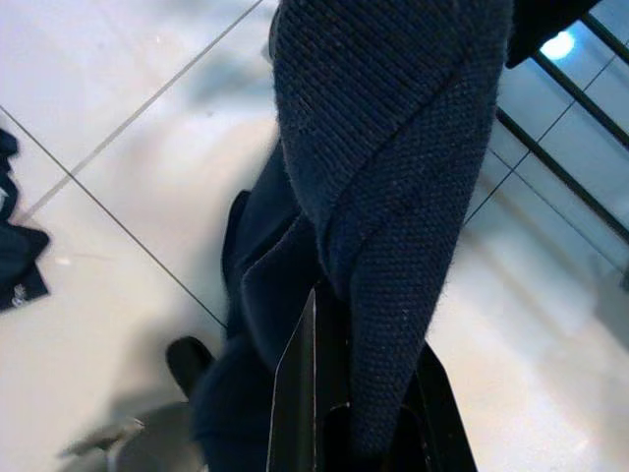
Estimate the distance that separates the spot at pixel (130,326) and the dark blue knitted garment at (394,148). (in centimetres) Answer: 65.4cm
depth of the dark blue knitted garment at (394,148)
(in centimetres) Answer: 6.3cm
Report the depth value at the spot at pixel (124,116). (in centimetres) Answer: 65.5cm
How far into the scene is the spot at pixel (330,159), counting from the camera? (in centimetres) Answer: 6.9cm
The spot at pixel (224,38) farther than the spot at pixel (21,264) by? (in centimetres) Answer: 9.4cm
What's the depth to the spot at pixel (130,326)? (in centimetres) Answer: 62.1cm
